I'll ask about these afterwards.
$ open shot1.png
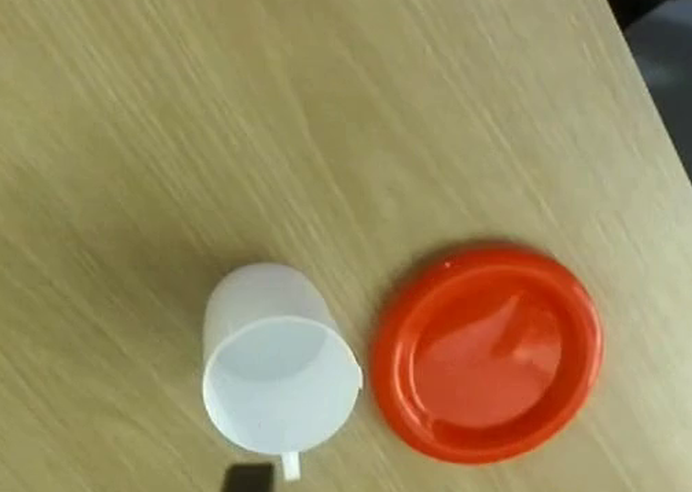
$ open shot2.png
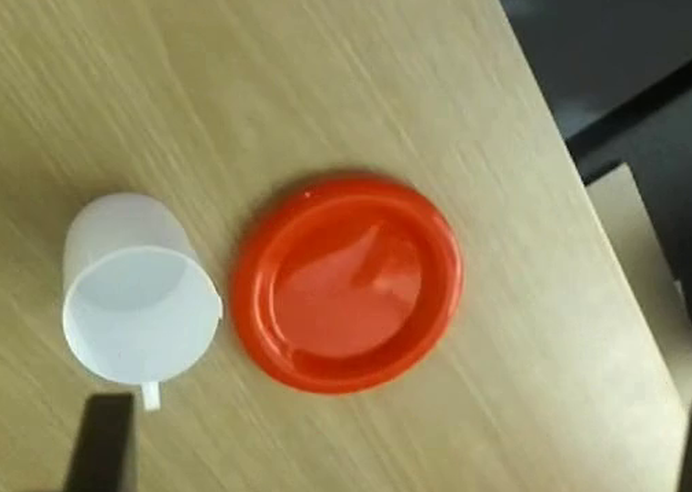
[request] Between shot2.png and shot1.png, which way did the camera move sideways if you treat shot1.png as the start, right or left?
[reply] Right
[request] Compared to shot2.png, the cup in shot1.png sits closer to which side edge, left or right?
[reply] Right
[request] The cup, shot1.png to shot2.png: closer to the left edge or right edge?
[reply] Left edge
